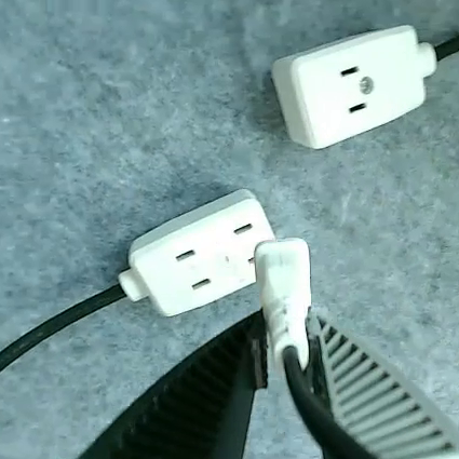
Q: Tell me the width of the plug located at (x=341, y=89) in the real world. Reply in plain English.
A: It measures about 3.0 cm.
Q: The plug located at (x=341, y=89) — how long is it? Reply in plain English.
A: Somewhere around 6.0 cm.
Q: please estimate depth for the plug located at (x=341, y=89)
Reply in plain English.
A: Around 16.2 cm.
